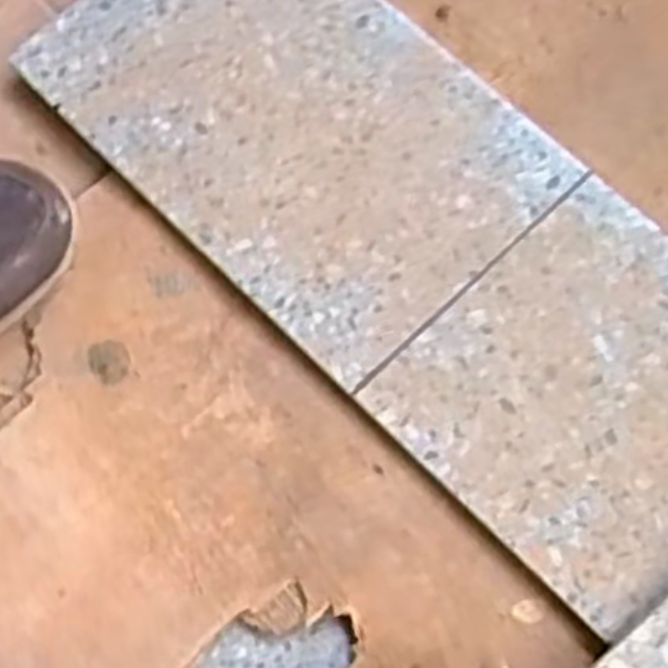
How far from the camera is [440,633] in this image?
477 millimetres

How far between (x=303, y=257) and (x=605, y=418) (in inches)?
6.74

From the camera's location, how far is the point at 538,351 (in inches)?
20.01

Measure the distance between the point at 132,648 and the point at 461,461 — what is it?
0.593ft

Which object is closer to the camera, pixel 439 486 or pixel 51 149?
pixel 439 486

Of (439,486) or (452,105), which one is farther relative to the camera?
(452,105)

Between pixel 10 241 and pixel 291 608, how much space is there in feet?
0.76

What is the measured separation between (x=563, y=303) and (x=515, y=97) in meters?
0.13

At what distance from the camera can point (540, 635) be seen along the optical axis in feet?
1.56

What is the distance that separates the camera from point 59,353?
1.725 ft

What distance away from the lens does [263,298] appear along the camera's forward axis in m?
0.52

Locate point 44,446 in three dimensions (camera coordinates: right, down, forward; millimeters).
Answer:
(-147, 57, 508)

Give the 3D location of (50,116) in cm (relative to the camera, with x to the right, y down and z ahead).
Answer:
(-16.3, -12.5, 57.6)

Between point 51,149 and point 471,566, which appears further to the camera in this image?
point 51,149

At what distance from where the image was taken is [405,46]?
564 mm

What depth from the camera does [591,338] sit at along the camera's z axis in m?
0.51

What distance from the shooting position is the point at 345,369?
1.667 ft

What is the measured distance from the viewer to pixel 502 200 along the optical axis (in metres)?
0.54

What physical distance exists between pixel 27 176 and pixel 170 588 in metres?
0.23

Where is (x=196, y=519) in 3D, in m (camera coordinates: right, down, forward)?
(-0.068, 0.091, 0.497)

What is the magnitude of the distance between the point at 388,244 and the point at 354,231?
0.02 metres
